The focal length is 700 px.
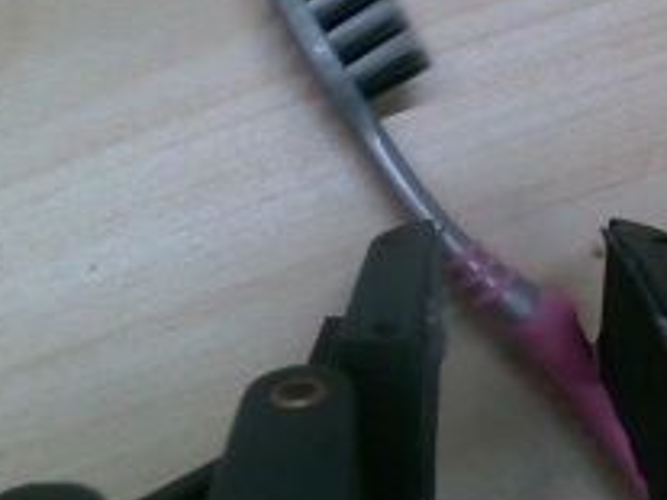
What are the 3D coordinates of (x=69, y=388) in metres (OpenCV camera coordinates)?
(-0.039, 0.021, 0.115)

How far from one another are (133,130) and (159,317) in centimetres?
3.0

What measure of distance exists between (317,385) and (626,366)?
0.039 metres

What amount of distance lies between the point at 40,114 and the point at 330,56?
0.046 m

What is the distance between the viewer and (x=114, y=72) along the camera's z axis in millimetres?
118

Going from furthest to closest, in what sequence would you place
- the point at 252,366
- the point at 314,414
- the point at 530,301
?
1. the point at 252,366
2. the point at 530,301
3. the point at 314,414

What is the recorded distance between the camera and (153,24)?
0.118 metres

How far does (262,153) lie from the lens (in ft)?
0.384

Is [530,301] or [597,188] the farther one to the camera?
[597,188]

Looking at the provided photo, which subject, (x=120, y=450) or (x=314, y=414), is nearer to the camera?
(x=314, y=414)

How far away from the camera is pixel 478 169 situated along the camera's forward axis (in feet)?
0.385

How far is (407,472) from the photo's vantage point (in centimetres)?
7.3

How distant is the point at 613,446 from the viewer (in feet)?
0.360

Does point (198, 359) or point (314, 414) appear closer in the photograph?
point (314, 414)

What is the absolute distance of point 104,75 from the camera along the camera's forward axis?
118 mm

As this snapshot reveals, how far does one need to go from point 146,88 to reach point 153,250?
26 mm

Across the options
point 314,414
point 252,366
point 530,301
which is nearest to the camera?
point 314,414

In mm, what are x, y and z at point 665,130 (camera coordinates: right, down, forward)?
(60, -22, 118)

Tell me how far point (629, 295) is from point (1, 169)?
0.312 ft

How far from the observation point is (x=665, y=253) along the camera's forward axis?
0.083m

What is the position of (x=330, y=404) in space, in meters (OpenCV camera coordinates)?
(0.000, 0.015, 0.068)

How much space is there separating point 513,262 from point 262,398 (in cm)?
6.1

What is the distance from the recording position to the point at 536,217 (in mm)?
117
